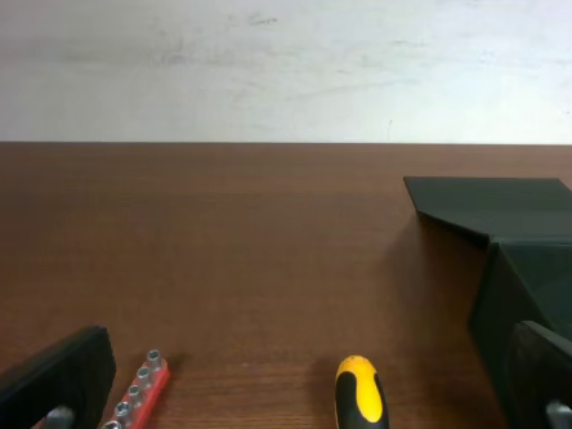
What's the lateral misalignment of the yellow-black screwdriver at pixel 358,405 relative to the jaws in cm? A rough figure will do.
right 3
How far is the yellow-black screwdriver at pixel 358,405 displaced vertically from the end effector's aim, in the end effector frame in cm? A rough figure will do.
down 14
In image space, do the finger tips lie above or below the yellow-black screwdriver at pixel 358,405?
above
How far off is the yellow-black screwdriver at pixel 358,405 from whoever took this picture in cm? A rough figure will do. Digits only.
23
